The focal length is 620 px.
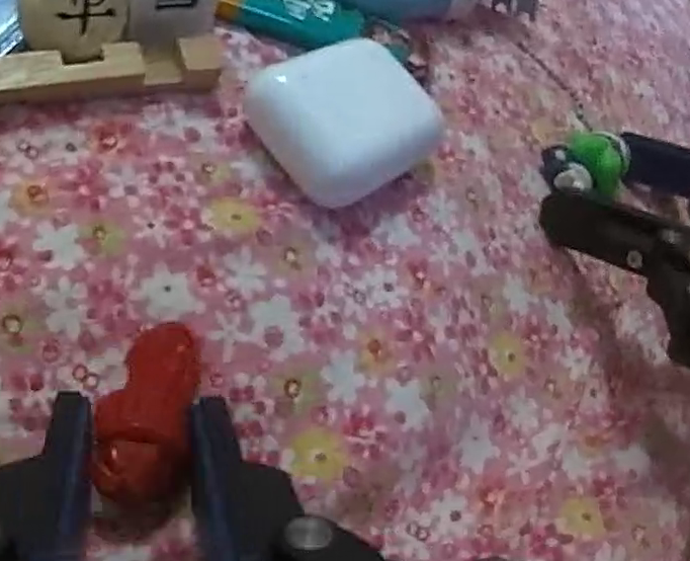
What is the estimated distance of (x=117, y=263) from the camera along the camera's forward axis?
131 millimetres

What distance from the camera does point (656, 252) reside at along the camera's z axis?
166 mm

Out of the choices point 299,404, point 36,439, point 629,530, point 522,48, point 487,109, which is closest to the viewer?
point 36,439

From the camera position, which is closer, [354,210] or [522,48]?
[354,210]

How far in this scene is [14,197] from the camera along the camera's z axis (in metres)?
0.128

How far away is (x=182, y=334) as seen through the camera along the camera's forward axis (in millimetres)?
125

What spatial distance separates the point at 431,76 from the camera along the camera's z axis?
8.24 inches

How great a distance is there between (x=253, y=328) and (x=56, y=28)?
0.091 metres

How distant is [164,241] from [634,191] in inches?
7.52

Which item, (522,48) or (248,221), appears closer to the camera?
(248,221)

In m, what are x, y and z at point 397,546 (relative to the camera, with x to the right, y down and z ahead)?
(0.015, 0.059, 0.131)

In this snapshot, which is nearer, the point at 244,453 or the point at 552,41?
the point at 244,453

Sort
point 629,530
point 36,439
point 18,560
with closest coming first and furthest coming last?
1. point 18,560
2. point 36,439
3. point 629,530

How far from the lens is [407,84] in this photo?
0.173m

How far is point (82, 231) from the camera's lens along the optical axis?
0.131 m

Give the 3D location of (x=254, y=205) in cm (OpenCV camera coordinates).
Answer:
(-2.3, -1.9, 15.4)

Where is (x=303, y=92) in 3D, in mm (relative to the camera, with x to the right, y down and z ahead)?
(-9, -48, 154)

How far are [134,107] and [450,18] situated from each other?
13.4 centimetres

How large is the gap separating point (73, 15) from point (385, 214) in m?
0.099

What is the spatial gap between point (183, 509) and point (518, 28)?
0.765 feet

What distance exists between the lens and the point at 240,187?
0.514ft

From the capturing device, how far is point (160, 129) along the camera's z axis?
15.4 cm

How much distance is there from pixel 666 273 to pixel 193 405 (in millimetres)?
134
